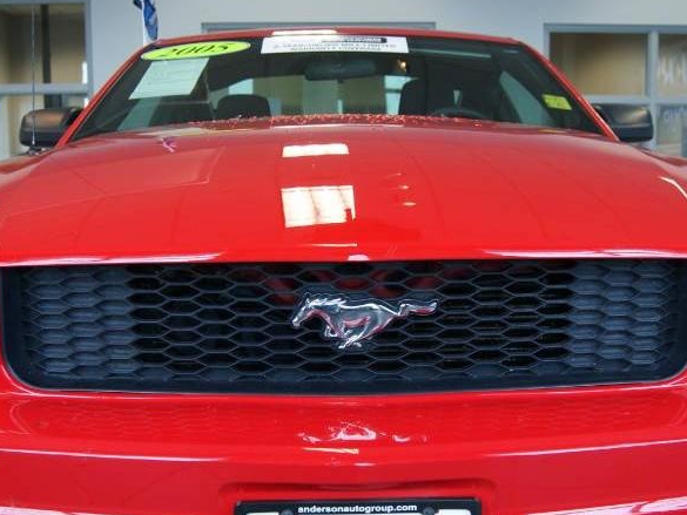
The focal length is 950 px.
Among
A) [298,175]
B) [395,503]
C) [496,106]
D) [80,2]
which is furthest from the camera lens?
[80,2]

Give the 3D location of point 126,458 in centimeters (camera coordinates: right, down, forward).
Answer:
(-31, 28, 132)

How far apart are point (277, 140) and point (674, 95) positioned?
27.6 ft

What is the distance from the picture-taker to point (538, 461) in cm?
133

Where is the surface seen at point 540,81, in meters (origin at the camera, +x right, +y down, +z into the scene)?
(0.58, -0.51, 2.80)

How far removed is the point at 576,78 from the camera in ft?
30.8

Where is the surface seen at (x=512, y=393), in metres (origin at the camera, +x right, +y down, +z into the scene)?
(0.26, 0.21, 1.43)

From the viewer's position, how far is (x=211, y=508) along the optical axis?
1.32 meters

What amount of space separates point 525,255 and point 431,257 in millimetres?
145

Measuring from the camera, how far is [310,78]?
9.06 feet

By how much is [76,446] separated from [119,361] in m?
0.18

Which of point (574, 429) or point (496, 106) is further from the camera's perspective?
point (496, 106)

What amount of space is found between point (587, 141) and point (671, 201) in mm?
519

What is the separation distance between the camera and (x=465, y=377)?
146 centimetres

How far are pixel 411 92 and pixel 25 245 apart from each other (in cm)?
150

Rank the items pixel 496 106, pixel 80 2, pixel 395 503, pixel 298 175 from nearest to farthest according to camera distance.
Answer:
1. pixel 395 503
2. pixel 298 175
3. pixel 496 106
4. pixel 80 2

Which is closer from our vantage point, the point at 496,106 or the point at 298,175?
the point at 298,175

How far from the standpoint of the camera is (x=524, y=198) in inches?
60.7

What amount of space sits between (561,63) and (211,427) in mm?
8535

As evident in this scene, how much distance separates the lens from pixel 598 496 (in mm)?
1358

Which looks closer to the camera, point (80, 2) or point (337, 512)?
point (337, 512)

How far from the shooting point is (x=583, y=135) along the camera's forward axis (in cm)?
225

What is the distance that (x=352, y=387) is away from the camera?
4.65ft
